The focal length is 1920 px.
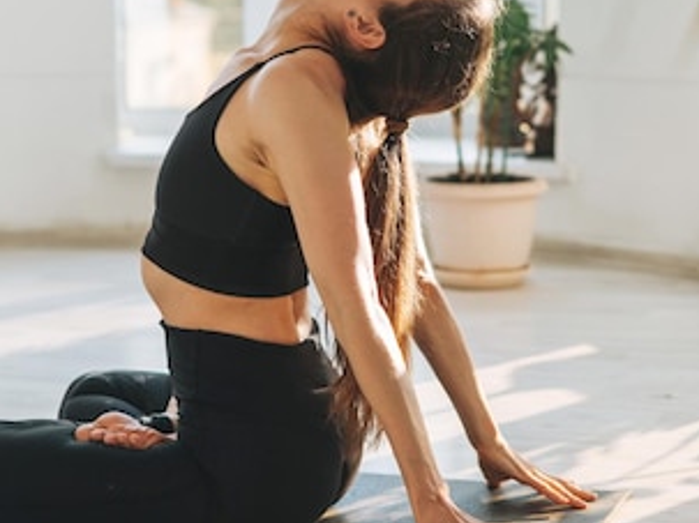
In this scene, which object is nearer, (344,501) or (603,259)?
(344,501)

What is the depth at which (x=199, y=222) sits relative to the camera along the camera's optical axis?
2713 mm

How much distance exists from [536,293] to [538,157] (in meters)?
0.80

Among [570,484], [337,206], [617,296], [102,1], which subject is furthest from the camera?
[102,1]

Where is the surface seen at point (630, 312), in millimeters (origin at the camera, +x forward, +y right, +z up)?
(4730, 690, -124)

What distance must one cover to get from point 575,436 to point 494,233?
1.55m

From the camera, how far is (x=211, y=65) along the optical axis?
625 centimetres

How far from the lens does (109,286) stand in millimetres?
5093

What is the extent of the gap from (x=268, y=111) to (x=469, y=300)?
2.39m

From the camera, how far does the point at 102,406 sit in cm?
298

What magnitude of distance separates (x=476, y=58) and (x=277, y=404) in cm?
55

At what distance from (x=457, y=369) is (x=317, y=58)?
60 cm

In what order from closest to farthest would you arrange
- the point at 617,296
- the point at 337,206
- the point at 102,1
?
the point at 337,206, the point at 617,296, the point at 102,1

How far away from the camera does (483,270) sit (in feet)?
16.5

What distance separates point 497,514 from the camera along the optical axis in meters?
2.97

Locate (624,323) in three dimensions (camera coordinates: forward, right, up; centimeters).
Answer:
(458, 65, -15)

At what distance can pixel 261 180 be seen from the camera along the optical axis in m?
2.67

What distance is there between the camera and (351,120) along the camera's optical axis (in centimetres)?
268

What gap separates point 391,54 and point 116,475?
2.26 feet

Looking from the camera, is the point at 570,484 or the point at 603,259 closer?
the point at 570,484

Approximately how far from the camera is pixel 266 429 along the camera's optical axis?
2.67 meters

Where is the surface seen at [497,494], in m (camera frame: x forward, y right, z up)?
(3.07, 0.23, -0.37)

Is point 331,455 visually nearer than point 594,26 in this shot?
Yes
